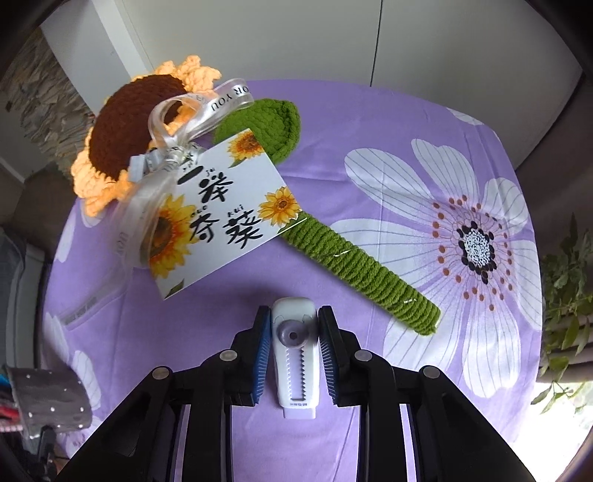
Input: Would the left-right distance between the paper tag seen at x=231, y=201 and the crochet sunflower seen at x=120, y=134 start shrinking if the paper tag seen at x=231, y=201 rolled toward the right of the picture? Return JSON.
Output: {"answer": "no"}
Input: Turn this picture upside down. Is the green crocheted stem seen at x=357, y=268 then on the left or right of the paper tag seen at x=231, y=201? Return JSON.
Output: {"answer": "left"}
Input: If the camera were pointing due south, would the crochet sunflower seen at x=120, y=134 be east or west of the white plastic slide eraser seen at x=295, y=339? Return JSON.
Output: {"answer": "east"}
